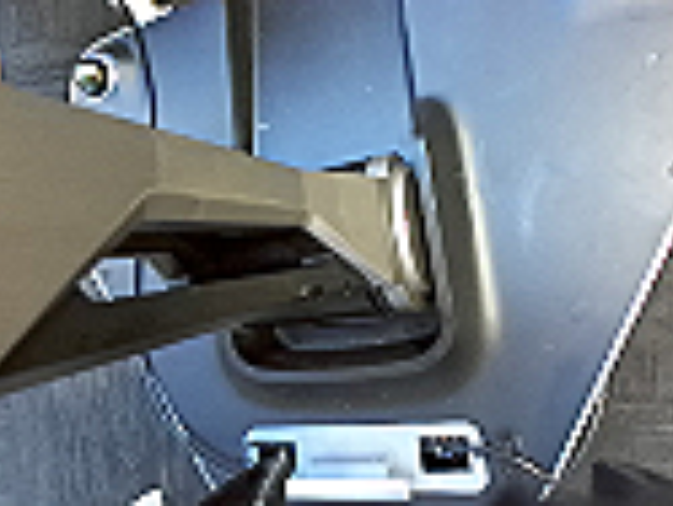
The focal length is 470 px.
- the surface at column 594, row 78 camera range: 36.3 cm
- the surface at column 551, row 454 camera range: 36.5 cm
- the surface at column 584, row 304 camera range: 35.9 cm
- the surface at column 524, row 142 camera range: 38.3 cm
